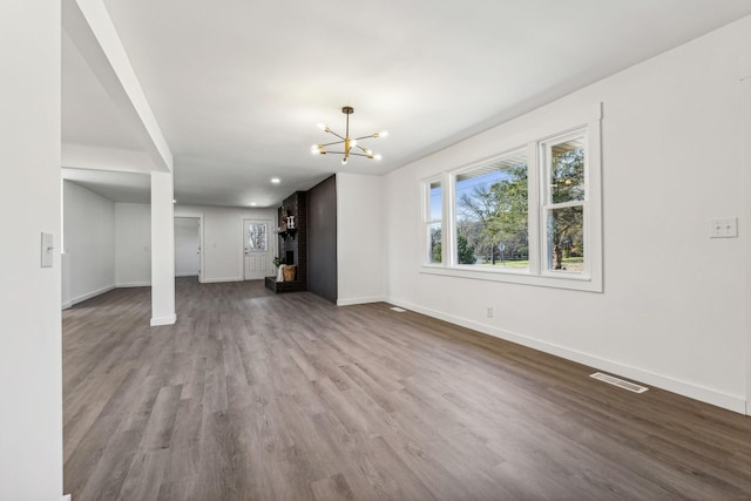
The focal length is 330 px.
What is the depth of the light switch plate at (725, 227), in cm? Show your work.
Endpoints: (709, 227), (737, 227)
Real size ≈ 19.1 cm
Size in the image = 737 − 709 = 28 px
Depth = focal length × real size / size in the image = 330 × 19.1 / 28 = 225.1 cm
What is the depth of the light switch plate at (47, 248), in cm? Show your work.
Endpoints: (47, 232), (47, 268)
Real size ≈ 12.7 cm
Size in the image = 268 − 232 = 36 px
Depth = focal length × real size / size in the image = 330 × 12.7 / 36 = 116.4 cm
